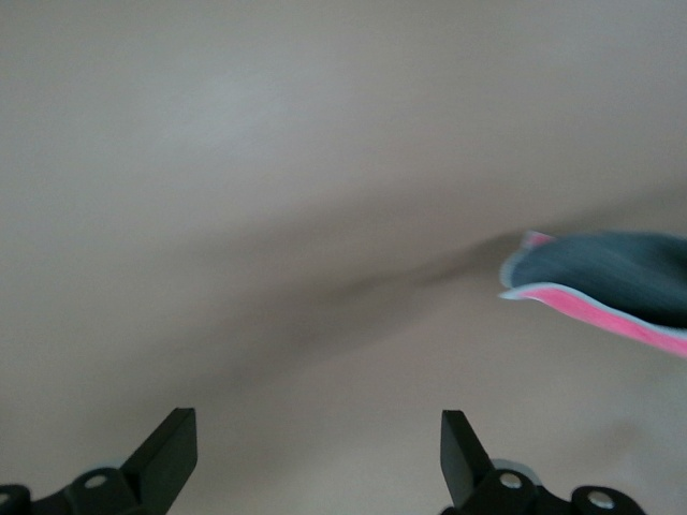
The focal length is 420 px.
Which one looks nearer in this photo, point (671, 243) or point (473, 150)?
point (671, 243)

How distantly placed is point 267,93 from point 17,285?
0.32 metres

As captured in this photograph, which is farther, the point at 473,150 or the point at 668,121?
the point at 668,121

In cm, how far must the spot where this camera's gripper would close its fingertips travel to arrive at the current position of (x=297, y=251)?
31.3

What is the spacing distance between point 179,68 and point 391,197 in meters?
0.25

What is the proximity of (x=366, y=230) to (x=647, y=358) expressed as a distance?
0.46 meters

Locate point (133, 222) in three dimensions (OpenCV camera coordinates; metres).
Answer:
(-0.220, -0.041, 0.428)

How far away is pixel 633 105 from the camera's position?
496mm

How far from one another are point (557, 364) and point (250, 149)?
484mm

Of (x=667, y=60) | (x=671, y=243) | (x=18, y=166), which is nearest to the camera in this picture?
(x=671, y=243)

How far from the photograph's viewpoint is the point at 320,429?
523mm

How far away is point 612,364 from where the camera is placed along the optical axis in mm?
582

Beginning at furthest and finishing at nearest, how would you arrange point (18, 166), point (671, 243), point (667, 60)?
point (667, 60)
point (18, 166)
point (671, 243)

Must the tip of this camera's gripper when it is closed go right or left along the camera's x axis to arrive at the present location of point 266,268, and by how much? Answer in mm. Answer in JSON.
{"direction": "left", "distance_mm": 79}

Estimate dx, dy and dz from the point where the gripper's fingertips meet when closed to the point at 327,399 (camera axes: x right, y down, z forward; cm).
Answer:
(-1.3, 10.8, 35.1)

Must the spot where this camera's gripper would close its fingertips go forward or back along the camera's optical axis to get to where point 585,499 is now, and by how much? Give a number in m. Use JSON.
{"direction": "back", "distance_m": 0.069}

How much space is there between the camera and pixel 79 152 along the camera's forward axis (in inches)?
15.90

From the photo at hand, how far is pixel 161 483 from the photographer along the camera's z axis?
0.12 m

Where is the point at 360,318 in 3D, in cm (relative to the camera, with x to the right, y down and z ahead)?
(1.6, 6.7, 49.7)

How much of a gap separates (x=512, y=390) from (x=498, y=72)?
402mm

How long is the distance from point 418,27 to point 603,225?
1.103 ft

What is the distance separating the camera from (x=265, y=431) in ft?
1.67

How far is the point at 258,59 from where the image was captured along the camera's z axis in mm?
413

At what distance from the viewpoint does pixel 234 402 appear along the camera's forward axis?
1.620 ft

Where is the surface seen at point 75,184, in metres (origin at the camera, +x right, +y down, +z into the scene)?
(-0.269, -0.078, 0.409)

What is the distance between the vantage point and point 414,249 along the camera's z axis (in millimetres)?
489

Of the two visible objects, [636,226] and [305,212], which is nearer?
[305,212]
